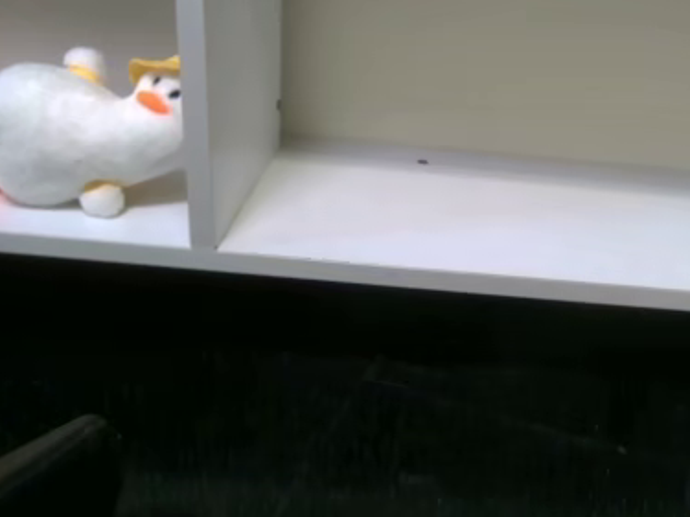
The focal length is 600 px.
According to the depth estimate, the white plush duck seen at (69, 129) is 315 mm from the camera.
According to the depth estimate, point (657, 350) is 405 mm from the camera.
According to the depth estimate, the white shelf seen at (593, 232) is 358 mm from the camera.
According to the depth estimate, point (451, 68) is 448 mm from the camera.
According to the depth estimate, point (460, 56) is 443 mm from the camera.
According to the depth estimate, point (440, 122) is 469 mm from the camera.
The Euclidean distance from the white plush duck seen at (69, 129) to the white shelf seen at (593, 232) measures 298 mm.
